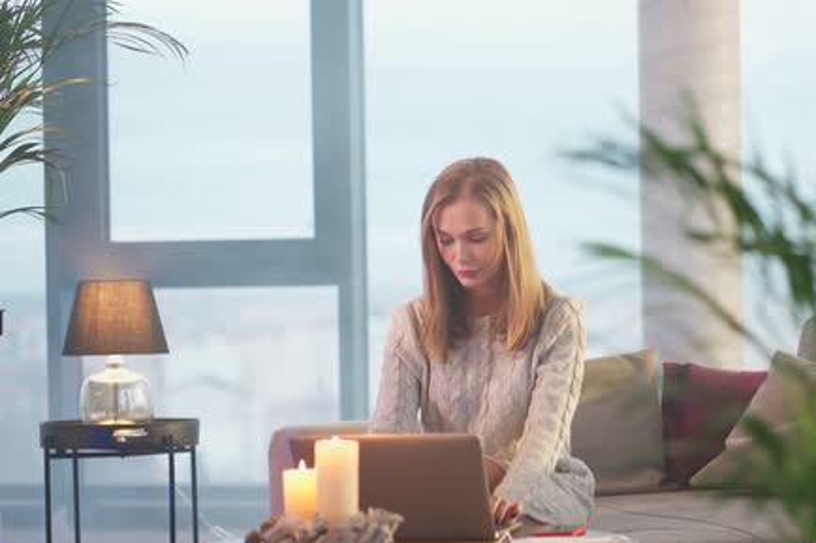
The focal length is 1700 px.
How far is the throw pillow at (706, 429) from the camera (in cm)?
448.0
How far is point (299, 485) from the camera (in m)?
2.539
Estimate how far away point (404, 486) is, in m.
2.588
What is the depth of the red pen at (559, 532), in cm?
283.6
